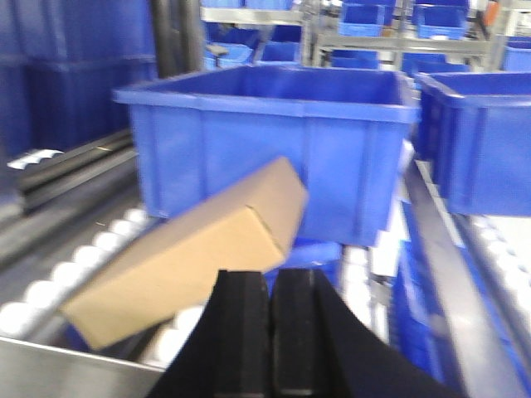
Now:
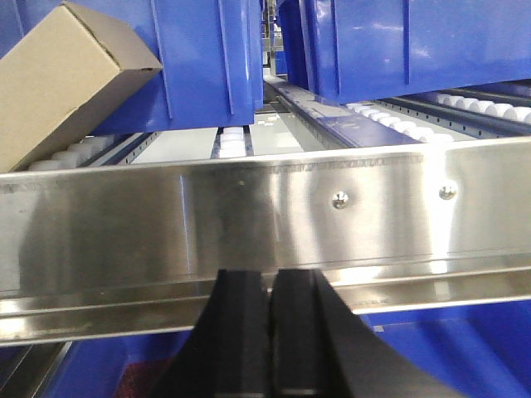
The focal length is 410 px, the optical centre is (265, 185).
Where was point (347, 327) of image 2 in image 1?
on the gripper
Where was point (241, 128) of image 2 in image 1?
[362, 242]
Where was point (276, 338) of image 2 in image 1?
on the gripper
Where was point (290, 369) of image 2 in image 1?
on the gripper
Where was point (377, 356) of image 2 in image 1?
on the gripper
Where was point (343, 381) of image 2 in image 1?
on the gripper
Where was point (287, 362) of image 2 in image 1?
on the gripper
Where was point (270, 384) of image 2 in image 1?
on the gripper
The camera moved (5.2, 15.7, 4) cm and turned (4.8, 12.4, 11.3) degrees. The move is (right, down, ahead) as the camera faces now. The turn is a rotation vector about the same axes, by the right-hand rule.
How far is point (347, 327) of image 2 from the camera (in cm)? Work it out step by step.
Match in image 1: it moves with the camera, so can't triangulate
Depth ≈ 8.3 cm
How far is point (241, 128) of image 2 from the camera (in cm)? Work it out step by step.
Match in image 1: (362, 242)
Lens distortion: small
Corrected for the turn = (362, 242) rotated by (-4.8, -12.4, -11.3) degrees = (285, 264)
Disparity in y = 264 - 128 = 136 px
Pixels from centre = 264 - 185 = 79 px
Depth = (focal length · move down - pixels from centre · move ahead) / disparity = (410 · 15.7 - 79 · 4) / 136 = (6437 - 316) / 136 = 6121 / 136 = 45.0 cm
